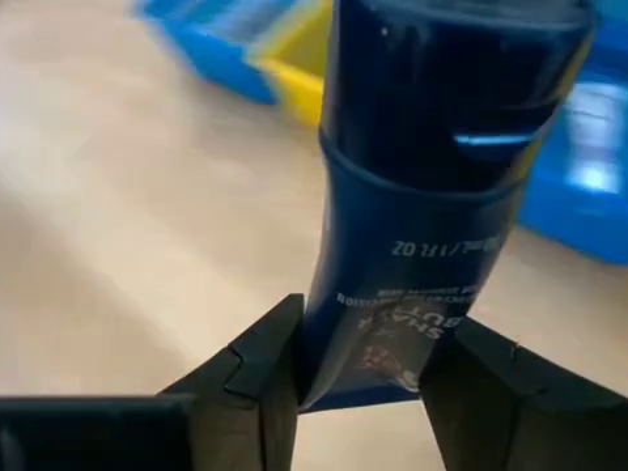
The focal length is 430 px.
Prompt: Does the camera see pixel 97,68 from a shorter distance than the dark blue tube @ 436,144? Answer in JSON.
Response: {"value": false}

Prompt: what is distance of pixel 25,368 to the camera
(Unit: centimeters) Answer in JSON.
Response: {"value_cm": 22.7}

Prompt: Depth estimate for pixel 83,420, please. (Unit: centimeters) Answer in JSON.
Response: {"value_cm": 3.5}

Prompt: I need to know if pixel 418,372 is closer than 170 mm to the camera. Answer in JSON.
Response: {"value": true}

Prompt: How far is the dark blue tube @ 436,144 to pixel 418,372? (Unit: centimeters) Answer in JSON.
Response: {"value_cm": 5.3}

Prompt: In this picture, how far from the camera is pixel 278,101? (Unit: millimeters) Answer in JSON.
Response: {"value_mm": 298}

